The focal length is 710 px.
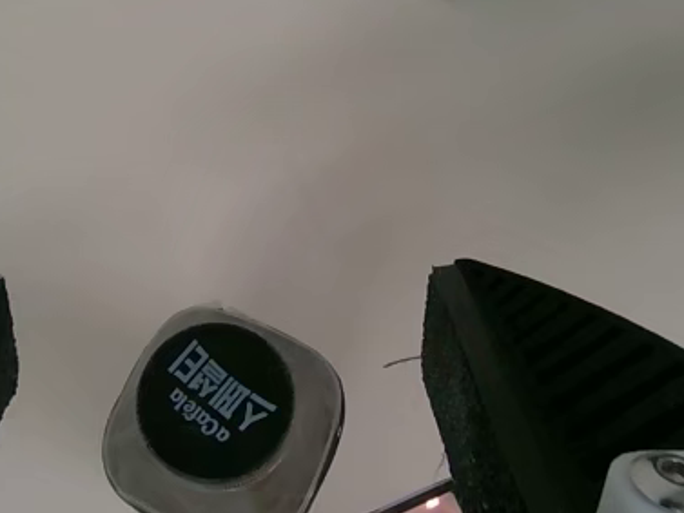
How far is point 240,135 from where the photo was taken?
1.233 feet

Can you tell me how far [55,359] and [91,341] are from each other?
1.9 centimetres

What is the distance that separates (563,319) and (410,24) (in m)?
0.338

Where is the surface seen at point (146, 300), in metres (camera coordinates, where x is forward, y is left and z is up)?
(0.342, 0.097, -0.021)

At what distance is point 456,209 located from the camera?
1.233 ft

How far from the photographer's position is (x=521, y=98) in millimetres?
402

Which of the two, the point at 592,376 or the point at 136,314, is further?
the point at 136,314

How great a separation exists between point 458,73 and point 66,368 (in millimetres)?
262

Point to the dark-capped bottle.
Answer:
(216, 405)

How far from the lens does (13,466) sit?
0.310 metres

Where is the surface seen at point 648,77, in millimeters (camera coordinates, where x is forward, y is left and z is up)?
(416, -173, 103)

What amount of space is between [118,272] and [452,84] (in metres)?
0.210

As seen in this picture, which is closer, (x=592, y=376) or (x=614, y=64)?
(x=592, y=376)

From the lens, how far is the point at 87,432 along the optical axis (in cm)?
31.9

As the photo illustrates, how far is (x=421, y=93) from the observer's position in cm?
39.7

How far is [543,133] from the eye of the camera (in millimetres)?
397

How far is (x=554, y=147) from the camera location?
0.394m
